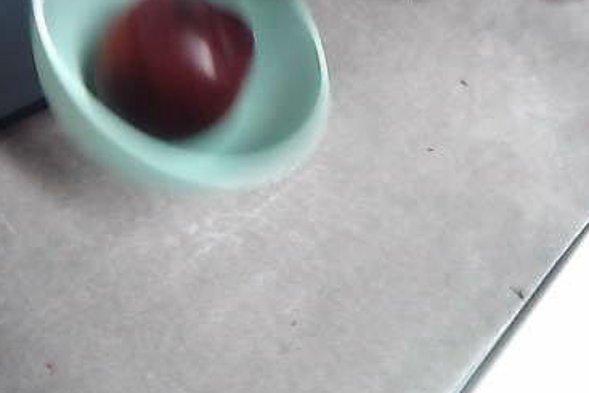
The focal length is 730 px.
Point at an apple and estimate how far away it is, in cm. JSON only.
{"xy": [177, 53], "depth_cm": 31.1}
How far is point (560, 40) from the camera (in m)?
0.573
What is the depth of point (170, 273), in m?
0.365
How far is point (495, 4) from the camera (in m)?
0.562
